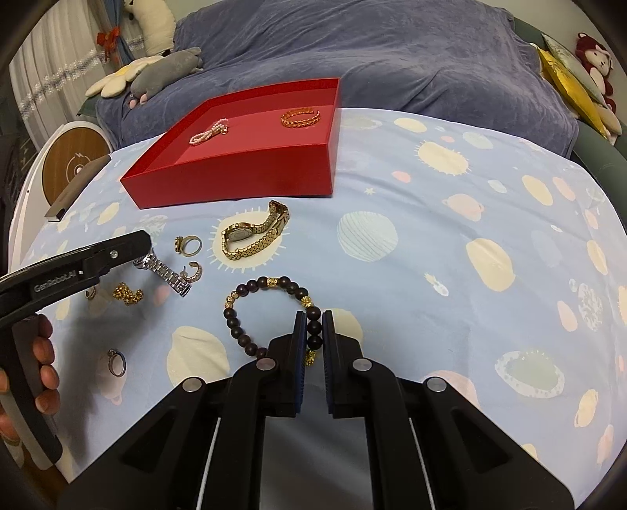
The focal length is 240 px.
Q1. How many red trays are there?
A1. There is one red tray.

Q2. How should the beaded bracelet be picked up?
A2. Grip it gently by a few beads and lift slowly so the string isn't strained.

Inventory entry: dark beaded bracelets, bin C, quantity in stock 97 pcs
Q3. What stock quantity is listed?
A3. 97 pcs

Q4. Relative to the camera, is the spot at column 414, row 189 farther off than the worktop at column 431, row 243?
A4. Yep.

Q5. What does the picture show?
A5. A black gripper reaches over a patterned blue tablecloth with jewellery scattered on it and a red tray behind, in front of a covered sofa.

